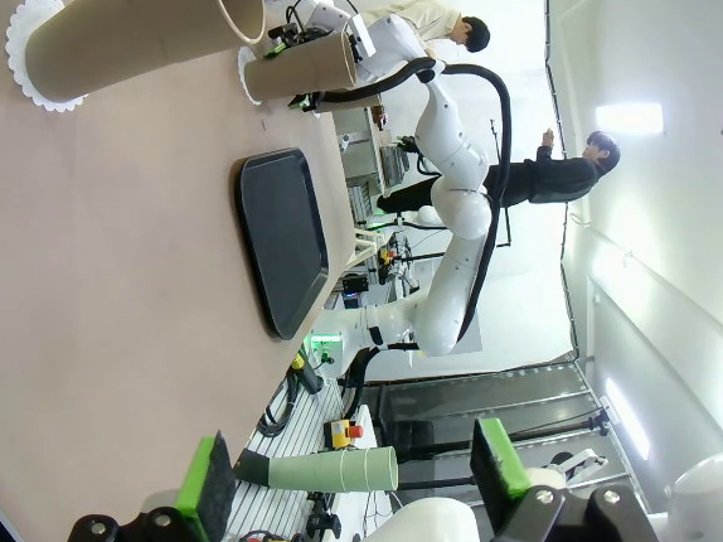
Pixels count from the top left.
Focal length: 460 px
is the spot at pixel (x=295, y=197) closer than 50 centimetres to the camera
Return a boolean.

False

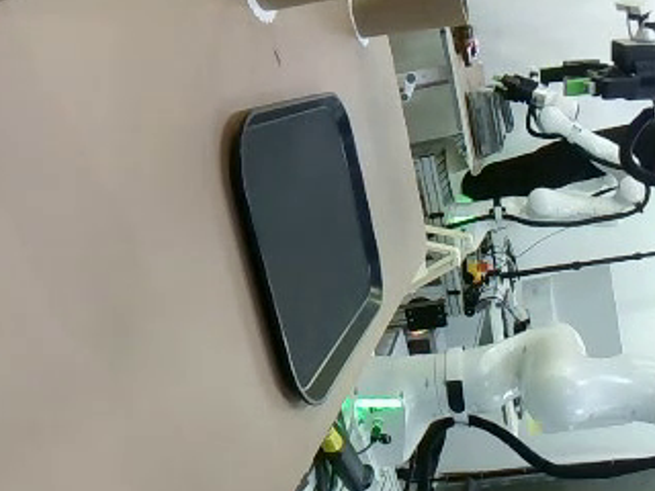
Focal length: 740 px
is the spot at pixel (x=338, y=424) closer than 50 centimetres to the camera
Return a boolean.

False

